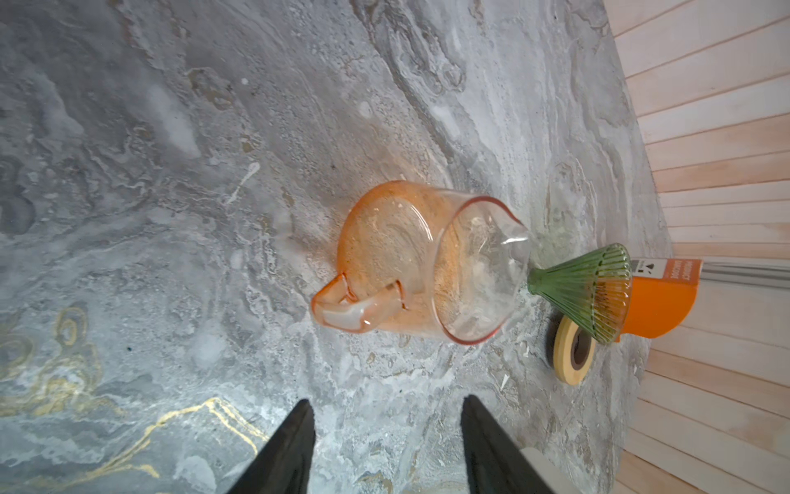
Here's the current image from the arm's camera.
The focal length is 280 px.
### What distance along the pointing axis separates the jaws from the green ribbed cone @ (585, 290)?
approx. 0.151 m

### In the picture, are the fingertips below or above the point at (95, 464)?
above

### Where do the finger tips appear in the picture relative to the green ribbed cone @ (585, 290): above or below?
below

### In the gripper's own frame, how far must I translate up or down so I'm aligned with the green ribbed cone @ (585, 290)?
0.055 m down

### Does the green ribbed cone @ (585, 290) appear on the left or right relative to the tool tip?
right

